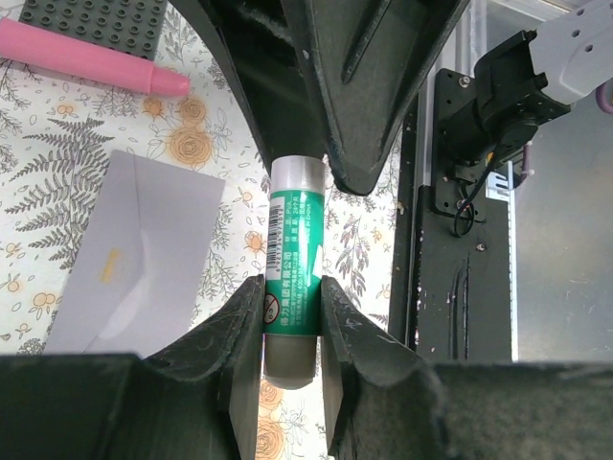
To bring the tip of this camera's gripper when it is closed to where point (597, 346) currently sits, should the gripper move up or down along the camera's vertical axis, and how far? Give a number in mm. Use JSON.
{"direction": "down", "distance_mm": 120}

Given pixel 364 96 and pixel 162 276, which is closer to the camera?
pixel 364 96

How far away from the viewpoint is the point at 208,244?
0.396 metres

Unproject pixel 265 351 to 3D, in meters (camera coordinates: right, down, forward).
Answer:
(-0.013, 0.039, 0.132)

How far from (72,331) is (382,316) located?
29.1cm

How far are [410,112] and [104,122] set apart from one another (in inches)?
13.68

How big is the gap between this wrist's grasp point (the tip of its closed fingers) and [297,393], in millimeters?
269

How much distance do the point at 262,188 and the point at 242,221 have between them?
0.043m

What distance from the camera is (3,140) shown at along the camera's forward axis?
14.46 inches

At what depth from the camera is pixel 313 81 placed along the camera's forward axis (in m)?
0.122

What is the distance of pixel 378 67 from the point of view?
0.132 m

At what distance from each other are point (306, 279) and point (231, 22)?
0.101 meters

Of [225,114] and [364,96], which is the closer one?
[364,96]

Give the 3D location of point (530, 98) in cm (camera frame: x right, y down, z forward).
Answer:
(20.0, -11.8, 37.1)

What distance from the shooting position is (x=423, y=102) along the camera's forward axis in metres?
0.523

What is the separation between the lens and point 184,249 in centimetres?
38.8

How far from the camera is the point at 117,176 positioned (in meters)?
0.387

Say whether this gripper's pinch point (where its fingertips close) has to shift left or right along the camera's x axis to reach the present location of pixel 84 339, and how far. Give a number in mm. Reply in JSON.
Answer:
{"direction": "left", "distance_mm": 183}

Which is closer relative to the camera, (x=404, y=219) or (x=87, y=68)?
(x=87, y=68)

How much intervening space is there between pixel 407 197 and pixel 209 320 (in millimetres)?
412

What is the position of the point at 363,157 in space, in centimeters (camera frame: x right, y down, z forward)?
(1.8, -2.3, 13.0)

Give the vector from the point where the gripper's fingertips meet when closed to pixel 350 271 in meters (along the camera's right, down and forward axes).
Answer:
(0.051, 0.023, 0.283)

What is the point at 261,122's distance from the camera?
6.26 inches

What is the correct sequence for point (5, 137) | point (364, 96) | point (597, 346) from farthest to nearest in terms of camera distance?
point (597, 346) > point (5, 137) > point (364, 96)

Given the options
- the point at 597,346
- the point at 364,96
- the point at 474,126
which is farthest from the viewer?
the point at 597,346

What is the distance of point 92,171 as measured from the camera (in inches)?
15.09

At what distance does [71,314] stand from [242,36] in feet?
0.973
